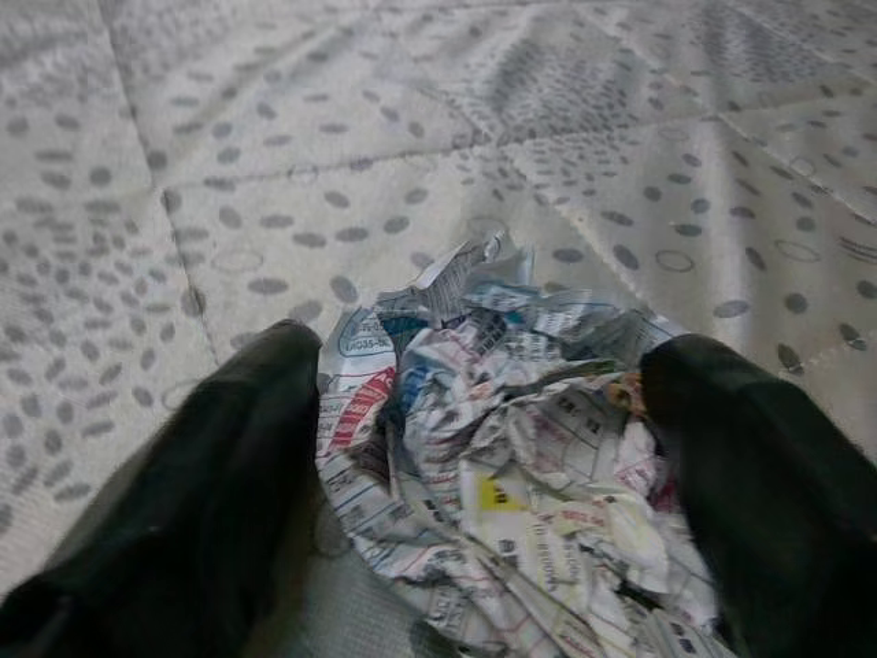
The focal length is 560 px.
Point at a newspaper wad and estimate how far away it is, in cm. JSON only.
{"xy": [488, 472], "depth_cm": 8.5}
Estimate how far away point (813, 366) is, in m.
0.124
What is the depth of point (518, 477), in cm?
8.5
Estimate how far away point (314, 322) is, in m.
0.115
